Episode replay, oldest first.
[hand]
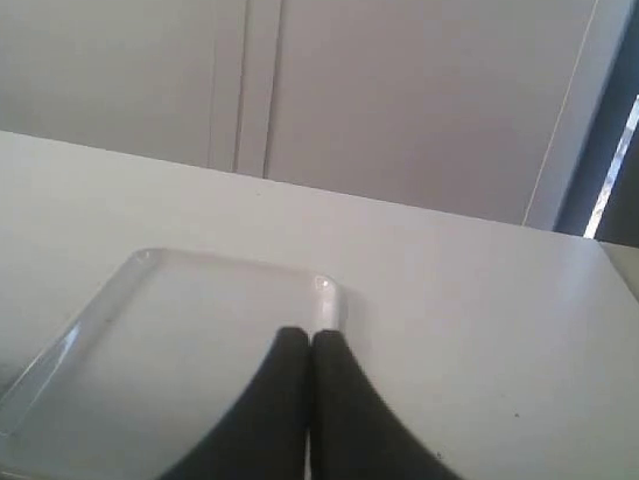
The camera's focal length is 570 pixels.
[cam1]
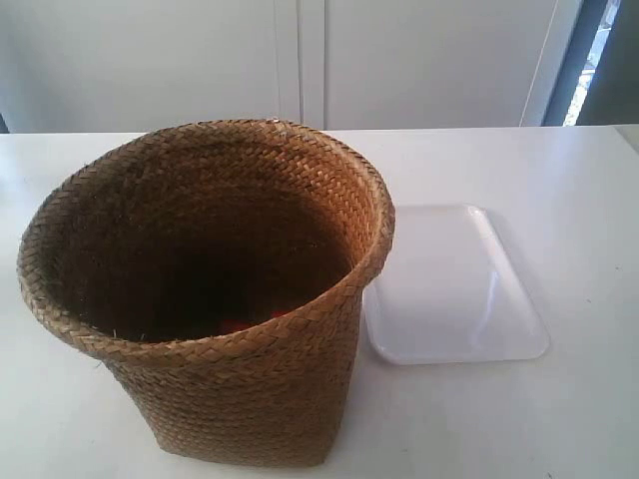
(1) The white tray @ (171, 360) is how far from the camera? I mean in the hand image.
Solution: 418 mm
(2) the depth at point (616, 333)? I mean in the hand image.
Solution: 537 mm
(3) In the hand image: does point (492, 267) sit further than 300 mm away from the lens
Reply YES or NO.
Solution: YES
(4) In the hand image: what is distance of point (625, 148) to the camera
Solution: 932 mm
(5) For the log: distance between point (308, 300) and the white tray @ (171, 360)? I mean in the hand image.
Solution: 140 mm
